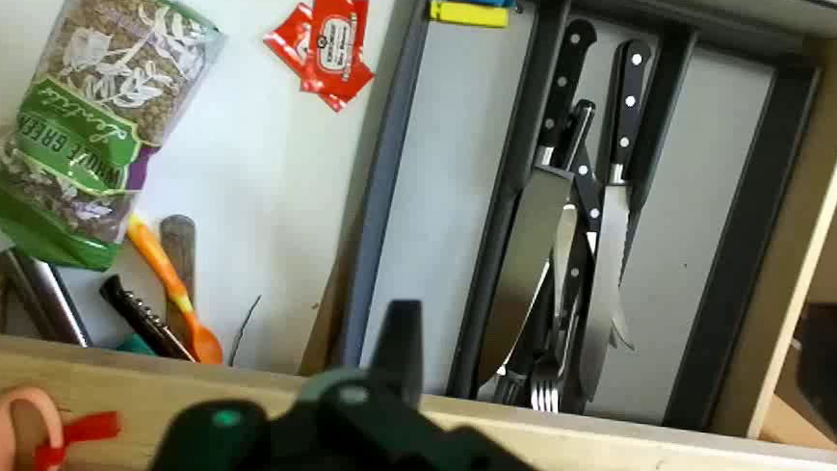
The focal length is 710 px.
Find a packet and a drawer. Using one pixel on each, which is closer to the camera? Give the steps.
Packet: pixel (87, 118), depth ≈ 49.5 cm
Drawer: pixel (278, 200), depth ≈ 57.7 cm
Depths: 49.5 < 57.7
Closer: packet
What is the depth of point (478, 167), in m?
0.587
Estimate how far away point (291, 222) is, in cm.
58.3
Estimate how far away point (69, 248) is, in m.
0.529
